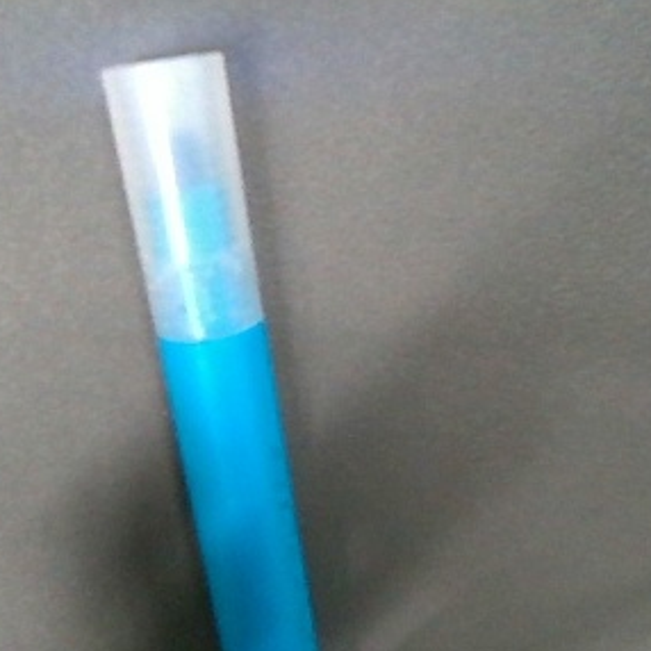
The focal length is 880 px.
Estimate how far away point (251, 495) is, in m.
0.128
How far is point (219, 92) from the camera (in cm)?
11.1
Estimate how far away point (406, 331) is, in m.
0.133
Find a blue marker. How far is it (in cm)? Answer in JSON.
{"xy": [169, 103], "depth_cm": 10.8}
